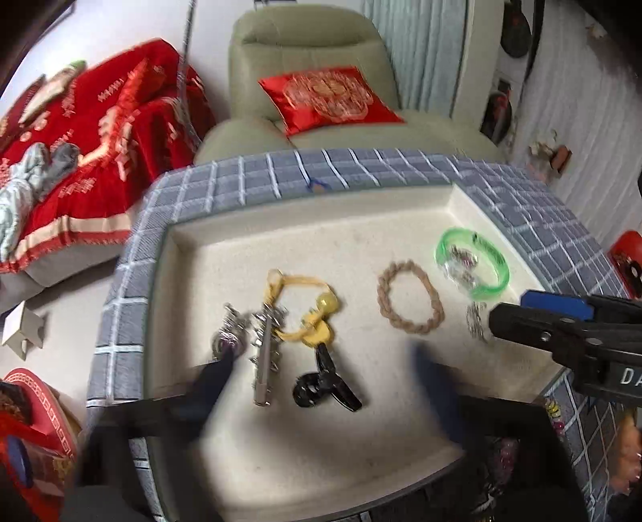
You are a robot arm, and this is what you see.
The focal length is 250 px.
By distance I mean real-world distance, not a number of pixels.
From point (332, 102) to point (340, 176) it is 56.8 centimetres.
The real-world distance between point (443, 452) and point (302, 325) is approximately 12.0 centimetres.
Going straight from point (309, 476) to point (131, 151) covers 78.7 centimetres.
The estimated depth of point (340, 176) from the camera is 28.8 centimetres.
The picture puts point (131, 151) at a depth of 47.0 centimetres.
